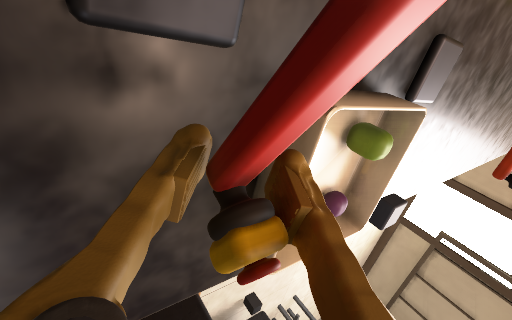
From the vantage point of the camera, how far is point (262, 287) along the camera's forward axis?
2609mm

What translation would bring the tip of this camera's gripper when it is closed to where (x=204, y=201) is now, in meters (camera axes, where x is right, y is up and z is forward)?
(-0.039, -0.036, 0.112)

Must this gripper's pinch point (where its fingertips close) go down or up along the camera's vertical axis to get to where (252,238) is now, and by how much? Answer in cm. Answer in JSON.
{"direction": "down", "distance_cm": 2.6}

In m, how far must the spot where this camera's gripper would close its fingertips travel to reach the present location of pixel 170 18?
0.082

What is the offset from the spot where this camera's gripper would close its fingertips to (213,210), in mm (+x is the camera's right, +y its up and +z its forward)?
(-33, -47, 125)

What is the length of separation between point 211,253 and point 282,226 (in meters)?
0.030

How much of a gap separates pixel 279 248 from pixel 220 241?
0.073 feet

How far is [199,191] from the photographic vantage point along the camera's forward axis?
23.7 centimetres

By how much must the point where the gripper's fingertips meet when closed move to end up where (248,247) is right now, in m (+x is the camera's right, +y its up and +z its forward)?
(0.006, -0.028, -0.043)

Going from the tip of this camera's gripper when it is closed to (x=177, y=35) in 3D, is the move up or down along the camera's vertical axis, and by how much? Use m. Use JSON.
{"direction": "up", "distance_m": 0.069}

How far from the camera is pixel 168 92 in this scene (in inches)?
6.91

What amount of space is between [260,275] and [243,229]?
0.017 meters

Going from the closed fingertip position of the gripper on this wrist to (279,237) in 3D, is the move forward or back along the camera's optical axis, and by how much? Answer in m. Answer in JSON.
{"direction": "back", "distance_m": 0.034}

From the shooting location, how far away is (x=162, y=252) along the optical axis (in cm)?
24.9

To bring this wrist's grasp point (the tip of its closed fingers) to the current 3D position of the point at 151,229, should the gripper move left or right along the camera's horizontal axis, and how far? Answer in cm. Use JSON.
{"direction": "left", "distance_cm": 2.4}

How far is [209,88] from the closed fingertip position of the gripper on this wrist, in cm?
8.1

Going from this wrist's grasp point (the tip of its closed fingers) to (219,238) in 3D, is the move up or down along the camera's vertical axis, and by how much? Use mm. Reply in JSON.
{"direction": "down", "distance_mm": 28}

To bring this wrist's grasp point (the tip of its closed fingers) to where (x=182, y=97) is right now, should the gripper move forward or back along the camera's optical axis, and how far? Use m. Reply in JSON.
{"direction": "forward", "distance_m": 0.048}

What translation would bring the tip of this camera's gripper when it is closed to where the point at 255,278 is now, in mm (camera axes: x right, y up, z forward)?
(8, -40, -40)

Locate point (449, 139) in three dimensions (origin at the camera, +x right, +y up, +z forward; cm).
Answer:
(45.1, 4.8, 62.8)
